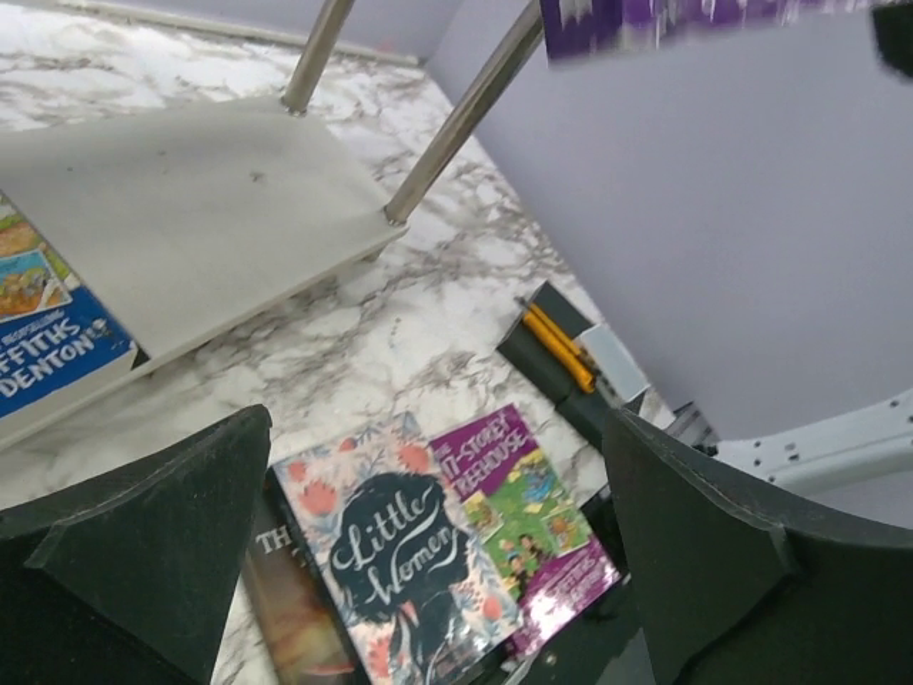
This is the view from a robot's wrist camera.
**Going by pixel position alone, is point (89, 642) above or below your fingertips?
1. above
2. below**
2. below

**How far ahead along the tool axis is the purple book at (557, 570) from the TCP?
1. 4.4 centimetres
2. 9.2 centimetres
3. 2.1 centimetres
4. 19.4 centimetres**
2. 9.2 centimetres

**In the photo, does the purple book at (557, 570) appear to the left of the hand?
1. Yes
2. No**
2. No

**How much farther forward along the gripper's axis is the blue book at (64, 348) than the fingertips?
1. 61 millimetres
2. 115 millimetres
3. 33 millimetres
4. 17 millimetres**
2. 115 millimetres

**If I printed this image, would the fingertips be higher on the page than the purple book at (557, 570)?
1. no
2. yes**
2. yes

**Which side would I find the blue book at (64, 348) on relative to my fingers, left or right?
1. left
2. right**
1. left

